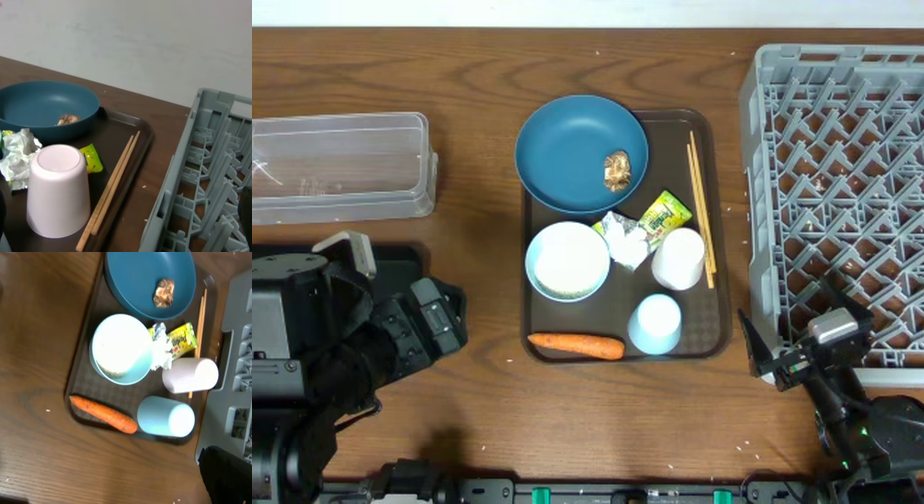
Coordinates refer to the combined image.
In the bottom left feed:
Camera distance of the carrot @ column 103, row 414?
38.7 centimetres
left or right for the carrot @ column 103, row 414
right
